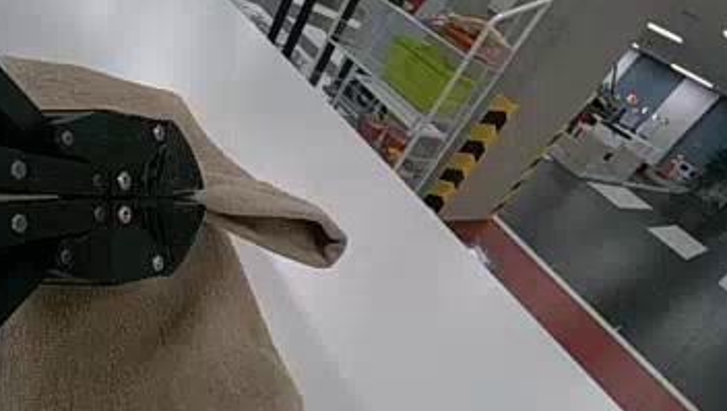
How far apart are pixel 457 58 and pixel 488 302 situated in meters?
1.497

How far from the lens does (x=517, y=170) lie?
2.847 m

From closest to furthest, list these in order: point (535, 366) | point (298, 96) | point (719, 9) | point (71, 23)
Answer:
1. point (535, 366)
2. point (71, 23)
3. point (298, 96)
4. point (719, 9)

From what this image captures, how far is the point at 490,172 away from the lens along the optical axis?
2668 mm

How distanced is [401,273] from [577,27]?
2.124 meters

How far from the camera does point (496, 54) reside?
1.685m

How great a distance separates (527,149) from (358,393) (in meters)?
2.646

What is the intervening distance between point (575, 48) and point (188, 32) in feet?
6.824

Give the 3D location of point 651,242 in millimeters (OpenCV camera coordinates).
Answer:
(3384, 435, 5317)

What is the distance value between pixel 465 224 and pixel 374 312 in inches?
104.61

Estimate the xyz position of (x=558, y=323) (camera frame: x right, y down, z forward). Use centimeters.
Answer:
(110.4, 66.5, 256.8)

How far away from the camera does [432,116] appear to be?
5.575ft

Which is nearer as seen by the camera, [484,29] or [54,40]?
[54,40]

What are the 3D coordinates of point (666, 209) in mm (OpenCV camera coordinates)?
(5254, 68, 7846)

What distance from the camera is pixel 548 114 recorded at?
255.9cm

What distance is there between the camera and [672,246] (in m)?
5.664

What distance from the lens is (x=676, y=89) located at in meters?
8.167

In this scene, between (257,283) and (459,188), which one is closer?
(257,283)

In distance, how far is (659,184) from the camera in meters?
8.835

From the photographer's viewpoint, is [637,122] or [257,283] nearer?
[257,283]

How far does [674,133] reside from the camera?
27.706 ft

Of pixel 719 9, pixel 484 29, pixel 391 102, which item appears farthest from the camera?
pixel 719 9

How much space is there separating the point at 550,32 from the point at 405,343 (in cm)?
210.1
